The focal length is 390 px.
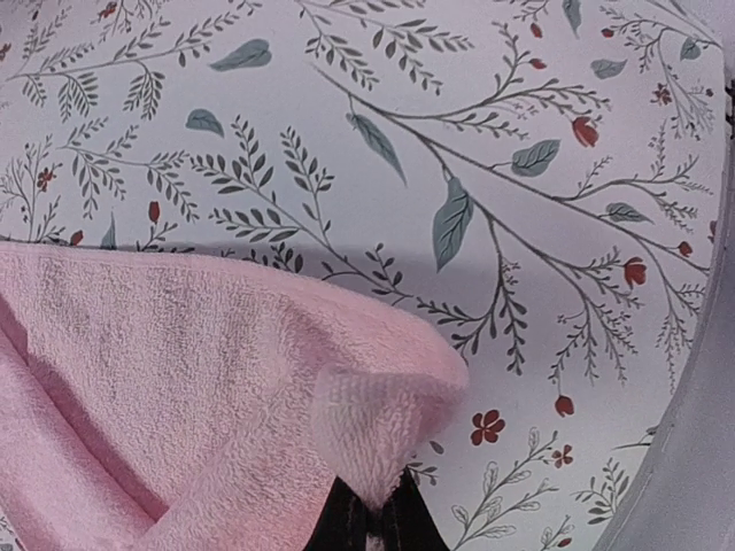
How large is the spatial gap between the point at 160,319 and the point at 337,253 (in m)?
0.084

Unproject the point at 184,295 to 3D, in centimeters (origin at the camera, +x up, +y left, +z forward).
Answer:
(-1.0, 7.9, 15.5)

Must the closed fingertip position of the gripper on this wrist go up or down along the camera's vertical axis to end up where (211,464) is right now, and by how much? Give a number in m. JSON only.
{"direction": "down", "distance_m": 0.031}

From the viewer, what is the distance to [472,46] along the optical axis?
6.62 inches

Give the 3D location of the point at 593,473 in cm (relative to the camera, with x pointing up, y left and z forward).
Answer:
(-10.1, -11.3, 15.8)

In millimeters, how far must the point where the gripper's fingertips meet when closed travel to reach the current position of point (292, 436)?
62

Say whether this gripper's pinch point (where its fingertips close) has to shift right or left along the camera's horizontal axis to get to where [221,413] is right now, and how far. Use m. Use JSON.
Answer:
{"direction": "left", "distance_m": 0.064}

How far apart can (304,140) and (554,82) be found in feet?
0.421

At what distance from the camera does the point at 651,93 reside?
6.65 inches

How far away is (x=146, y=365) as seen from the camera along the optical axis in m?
0.153

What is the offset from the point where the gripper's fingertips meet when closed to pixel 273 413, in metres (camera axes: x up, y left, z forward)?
(-0.004, 0.040, 0.054)

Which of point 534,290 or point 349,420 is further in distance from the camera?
point 534,290

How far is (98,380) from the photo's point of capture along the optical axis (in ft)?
0.499

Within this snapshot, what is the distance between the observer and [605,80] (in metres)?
0.169

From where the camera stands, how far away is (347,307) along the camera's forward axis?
0.505ft

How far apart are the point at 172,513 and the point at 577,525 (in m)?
0.201

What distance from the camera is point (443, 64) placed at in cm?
16.7

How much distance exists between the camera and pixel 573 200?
0.165m

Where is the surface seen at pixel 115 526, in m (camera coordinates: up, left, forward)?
(-0.124, 0.125, 0.136)

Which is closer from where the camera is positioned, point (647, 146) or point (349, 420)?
point (349, 420)

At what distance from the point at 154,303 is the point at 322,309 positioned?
76 millimetres

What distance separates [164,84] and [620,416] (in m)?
0.285

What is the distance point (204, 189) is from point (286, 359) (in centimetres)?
8.4

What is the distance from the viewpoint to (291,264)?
162mm
